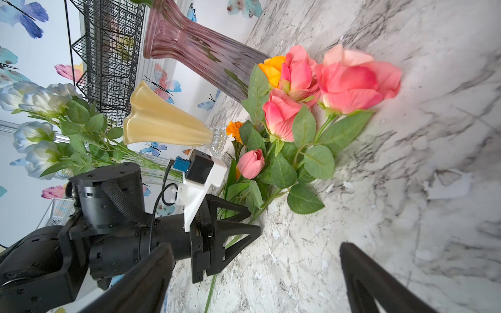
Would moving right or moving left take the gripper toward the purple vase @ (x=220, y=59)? Left
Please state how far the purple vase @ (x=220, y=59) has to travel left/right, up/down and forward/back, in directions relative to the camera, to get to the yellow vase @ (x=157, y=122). Left 6.2 inches, down 3.2 inches, forward 3.8 inches
